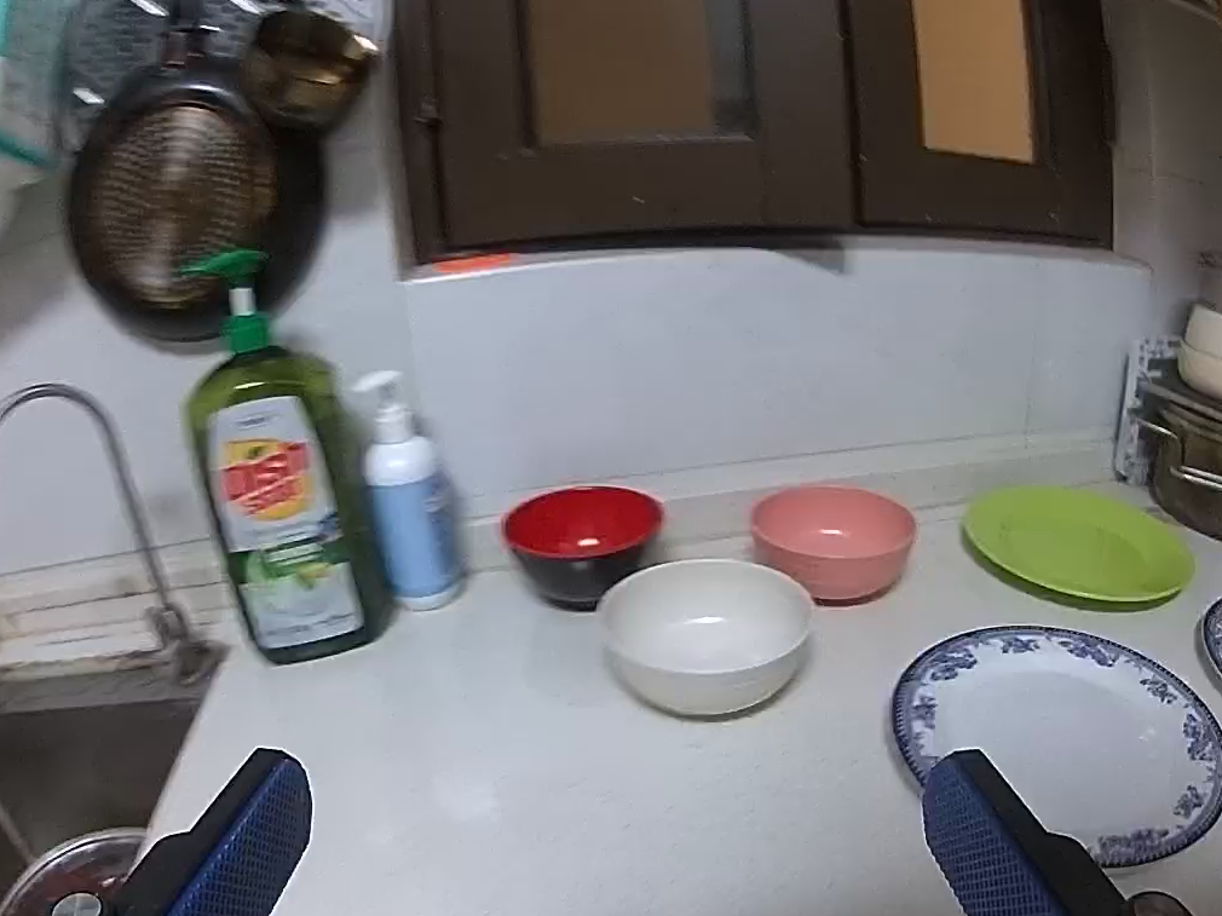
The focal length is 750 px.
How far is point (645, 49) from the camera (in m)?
0.503
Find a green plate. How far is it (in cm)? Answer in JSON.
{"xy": [1072, 542], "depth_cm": 55.2}
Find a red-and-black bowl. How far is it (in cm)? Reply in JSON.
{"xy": [588, 520], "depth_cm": 56.8}
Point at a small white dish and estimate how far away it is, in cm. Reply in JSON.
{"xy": [702, 640], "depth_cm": 46.6}
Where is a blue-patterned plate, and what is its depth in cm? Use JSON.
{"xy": [1099, 738], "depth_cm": 34.7}
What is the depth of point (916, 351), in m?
0.594
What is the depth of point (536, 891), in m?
0.307
